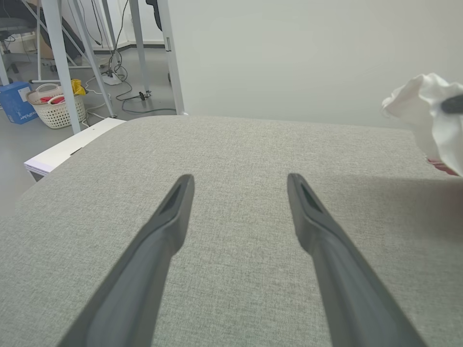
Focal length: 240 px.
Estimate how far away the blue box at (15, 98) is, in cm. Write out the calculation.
True span ≈ 20.8 cm
Opposite edges: (10, 83), (24, 122)
Apparent span = √((24 - 10)² + (122 - 83)²) = 41 px
Depth = focal length · true span / apparent span = 240 · 20.8 / 41 = 121.8 cm
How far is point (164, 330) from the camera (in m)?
0.161
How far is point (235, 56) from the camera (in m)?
0.592
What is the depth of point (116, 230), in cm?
22.9
